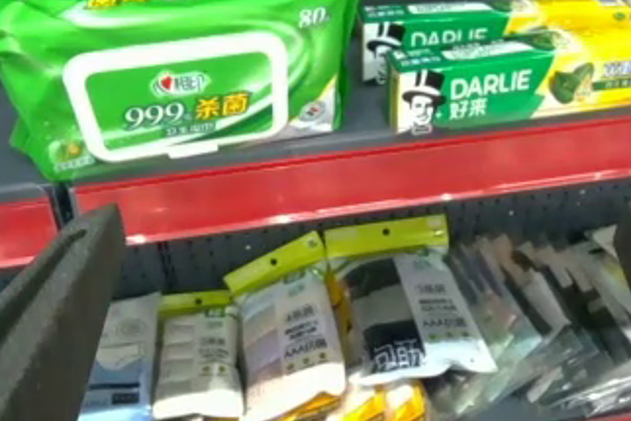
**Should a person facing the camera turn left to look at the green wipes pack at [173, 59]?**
no

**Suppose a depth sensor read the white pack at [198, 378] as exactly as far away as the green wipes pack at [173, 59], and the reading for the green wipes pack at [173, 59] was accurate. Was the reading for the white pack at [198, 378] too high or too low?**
too low

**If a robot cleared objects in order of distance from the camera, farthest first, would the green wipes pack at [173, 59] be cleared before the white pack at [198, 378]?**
no

